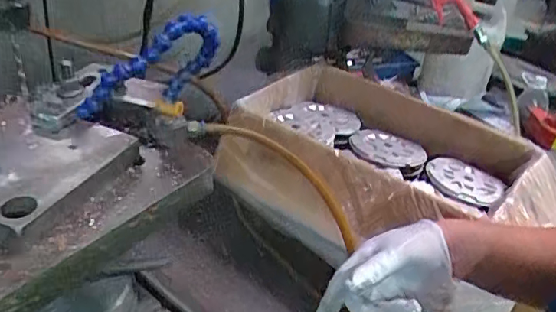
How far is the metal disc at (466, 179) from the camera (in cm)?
82.2
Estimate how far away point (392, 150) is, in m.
0.878
